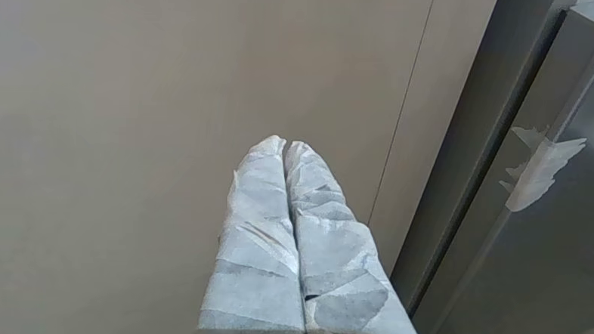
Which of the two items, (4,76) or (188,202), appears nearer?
(4,76)

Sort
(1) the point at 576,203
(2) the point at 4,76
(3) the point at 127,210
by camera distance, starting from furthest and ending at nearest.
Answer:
(1) the point at 576,203
(3) the point at 127,210
(2) the point at 4,76

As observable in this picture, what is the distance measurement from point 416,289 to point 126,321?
0.40 meters

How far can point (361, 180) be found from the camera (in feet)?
1.72

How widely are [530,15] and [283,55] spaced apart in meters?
0.22

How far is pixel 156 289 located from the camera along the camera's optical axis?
0.50 metres

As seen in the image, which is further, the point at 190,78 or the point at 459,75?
the point at 459,75

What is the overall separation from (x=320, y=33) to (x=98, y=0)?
0.16 m

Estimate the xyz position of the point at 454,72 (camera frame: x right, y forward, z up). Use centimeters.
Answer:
(14.0, 47.3, 8.6)

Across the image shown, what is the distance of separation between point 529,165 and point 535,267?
23.7 cm

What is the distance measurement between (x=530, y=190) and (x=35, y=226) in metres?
0.45

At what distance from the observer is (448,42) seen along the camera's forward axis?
442 millimetres

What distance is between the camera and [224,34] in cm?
33.2

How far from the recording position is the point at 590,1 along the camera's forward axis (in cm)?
42.5

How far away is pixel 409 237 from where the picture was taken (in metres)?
0.69

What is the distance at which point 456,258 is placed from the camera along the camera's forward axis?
0.63 meters

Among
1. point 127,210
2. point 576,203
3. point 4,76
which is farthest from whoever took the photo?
point 576,203

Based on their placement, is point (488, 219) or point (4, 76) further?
point (488, 219)

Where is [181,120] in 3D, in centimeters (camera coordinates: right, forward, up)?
(-8.7, 36.2, 3.5)

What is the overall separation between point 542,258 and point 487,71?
0.28m

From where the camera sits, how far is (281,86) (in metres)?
0.39

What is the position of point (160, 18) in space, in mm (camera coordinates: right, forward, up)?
(-85, 301, 92)

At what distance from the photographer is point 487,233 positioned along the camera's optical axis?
56.2cm
